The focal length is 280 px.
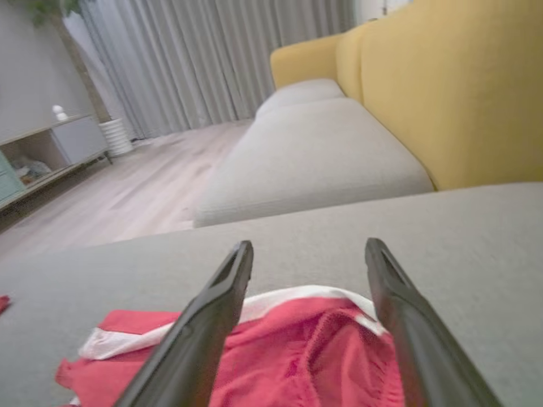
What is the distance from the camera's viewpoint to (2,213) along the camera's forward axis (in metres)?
2.35

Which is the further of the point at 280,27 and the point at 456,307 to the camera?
the point at 280,27

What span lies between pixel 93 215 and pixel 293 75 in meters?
2.07

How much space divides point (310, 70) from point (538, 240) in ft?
8.97

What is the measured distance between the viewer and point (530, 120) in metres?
0.42

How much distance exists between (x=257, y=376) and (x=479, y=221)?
0.31 m

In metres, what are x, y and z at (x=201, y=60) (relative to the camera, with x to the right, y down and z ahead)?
(-0.812, -1.672, 3.523)

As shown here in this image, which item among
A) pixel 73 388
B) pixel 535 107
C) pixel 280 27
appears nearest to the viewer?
pixel 73 388

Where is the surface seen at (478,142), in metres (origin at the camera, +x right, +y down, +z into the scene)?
(0.372, -0.111, 0.468)

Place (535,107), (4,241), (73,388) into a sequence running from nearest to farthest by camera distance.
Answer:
1. (73,388)
2. (535,107)
3. (4,241)

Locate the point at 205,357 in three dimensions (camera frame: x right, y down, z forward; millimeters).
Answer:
(-16, 38, 68)

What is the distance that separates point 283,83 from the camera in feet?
9.40

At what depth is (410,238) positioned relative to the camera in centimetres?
31.3

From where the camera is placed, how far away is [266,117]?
52.73 inches

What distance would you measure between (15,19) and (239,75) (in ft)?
6.70

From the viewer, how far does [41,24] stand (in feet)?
9.44

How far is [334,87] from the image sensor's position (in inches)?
76.31

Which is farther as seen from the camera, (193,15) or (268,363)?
(193,15)

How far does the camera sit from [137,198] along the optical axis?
6.276 feet

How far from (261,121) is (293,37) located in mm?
2501

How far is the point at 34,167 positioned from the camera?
2402 mm

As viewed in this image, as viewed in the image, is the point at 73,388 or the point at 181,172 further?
the point at 181,172

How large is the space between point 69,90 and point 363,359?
3739 mm
